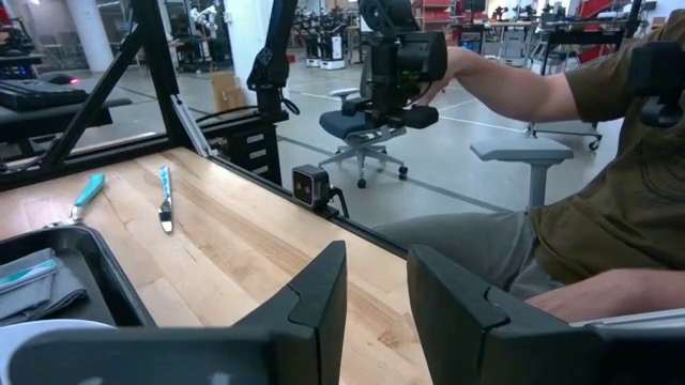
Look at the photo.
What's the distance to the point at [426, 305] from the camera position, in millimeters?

around 87mm

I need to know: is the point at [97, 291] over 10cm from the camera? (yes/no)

yes

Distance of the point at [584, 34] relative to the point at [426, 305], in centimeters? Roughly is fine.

around 313cm

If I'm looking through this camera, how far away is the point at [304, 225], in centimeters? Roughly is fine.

around 42cm

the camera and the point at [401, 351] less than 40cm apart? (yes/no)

yes

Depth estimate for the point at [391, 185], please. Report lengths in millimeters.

around 2064mm

